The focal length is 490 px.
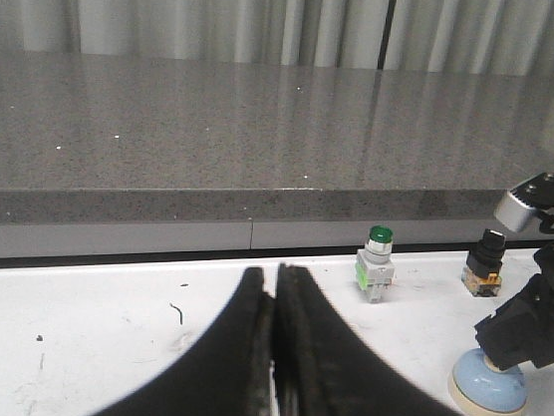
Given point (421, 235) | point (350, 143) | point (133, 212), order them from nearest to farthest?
point (133, 212), point (421, 235), point (350, 143)

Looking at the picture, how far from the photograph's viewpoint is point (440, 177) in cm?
61.3

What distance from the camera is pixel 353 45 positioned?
1.145 meters

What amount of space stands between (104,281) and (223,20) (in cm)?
73.1

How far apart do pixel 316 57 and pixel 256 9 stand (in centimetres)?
18.0

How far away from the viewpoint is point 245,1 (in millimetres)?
1017

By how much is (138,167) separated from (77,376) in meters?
0.238

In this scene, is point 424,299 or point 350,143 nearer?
point 424,299

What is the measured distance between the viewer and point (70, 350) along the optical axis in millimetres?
441

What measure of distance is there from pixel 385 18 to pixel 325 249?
2.377 feet

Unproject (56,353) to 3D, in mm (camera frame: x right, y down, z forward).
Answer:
(-193, 127, 436)

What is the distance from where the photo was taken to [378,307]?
0.528 m

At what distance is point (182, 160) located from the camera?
0.592m

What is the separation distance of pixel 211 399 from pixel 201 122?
2.229 feet

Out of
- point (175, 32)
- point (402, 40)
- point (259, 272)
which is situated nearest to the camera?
point (259, 272)

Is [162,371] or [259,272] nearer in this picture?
[162,371]

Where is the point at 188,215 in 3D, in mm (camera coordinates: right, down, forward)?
(-98, 9, 542)

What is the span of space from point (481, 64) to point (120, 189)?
1026mm

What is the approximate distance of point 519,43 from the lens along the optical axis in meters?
1.220

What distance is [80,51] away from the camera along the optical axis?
1.042 meters

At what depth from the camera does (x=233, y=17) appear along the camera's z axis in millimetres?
1051

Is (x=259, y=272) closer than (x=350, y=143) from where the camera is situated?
Yes

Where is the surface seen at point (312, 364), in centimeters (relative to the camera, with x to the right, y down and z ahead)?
(0.6, 2.5, 7.8)
